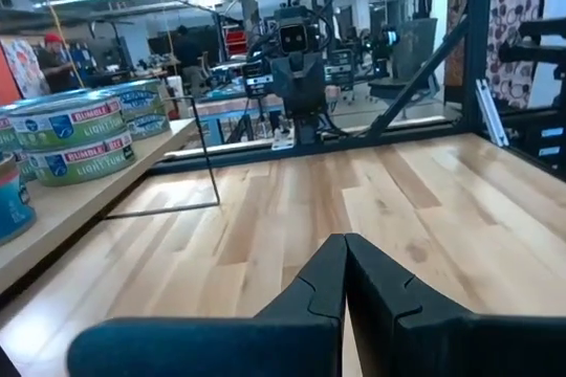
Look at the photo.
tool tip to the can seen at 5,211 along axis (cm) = 8.5
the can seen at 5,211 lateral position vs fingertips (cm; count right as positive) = -19.4
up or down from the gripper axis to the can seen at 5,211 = down
